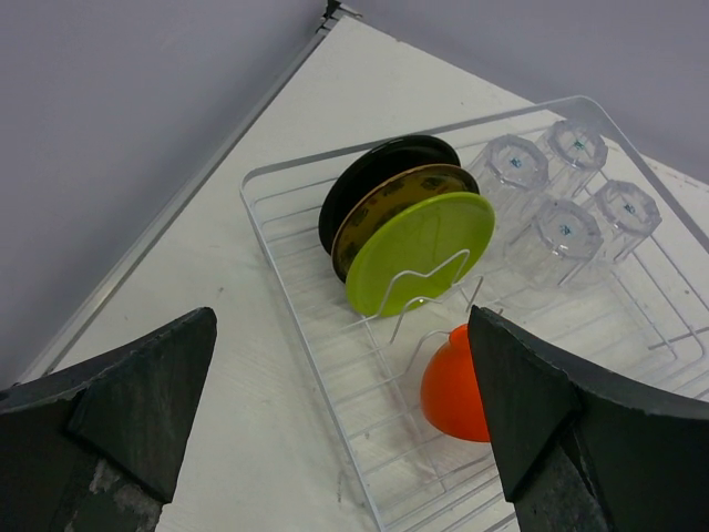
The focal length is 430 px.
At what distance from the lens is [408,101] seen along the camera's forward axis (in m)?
0.585

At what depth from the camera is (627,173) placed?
602 millimetres

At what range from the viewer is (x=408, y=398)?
1.316 ft

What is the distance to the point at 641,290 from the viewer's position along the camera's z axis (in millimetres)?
512

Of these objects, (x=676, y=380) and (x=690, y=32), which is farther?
(x=690, y=32)

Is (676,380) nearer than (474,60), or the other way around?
(676,380)

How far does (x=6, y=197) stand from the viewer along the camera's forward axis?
0.303 metres

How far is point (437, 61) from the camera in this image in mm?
639

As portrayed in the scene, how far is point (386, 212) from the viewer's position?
343 millimetres

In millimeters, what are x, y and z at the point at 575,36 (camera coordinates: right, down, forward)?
(290, -316, 579)

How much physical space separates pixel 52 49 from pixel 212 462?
320 mm

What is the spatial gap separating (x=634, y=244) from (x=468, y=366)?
24.2 centimetres

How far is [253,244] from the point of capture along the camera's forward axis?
44.4 centimetres

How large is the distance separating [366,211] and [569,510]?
27.2cm

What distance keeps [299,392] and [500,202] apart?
0.843 ft

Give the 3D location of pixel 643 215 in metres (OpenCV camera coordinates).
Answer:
(0.278, -0.053, 0.422)

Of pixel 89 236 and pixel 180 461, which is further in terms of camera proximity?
pixel 89 236

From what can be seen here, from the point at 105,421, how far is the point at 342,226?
0.265 m

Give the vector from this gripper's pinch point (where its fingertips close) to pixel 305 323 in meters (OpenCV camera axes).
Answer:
(-0.046, 0.027, 0.267)

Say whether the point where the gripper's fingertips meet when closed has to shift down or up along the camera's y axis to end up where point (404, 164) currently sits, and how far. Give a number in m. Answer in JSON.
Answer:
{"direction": "up", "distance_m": 0.112}

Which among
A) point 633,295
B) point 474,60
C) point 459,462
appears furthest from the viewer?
point 474,60

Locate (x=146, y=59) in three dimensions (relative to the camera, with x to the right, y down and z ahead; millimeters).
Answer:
(-186, -181, 369)

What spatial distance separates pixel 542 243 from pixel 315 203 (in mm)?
240

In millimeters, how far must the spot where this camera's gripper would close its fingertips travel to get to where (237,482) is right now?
262

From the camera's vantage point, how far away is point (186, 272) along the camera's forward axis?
41.6cm

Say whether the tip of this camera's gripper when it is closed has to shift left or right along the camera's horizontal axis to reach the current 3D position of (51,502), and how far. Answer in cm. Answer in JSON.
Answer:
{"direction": "left", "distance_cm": 4.3}

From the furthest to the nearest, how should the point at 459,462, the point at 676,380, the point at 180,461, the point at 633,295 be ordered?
the point at 633,295
the point at 676,380
the point at 459,462
the point at 180,461
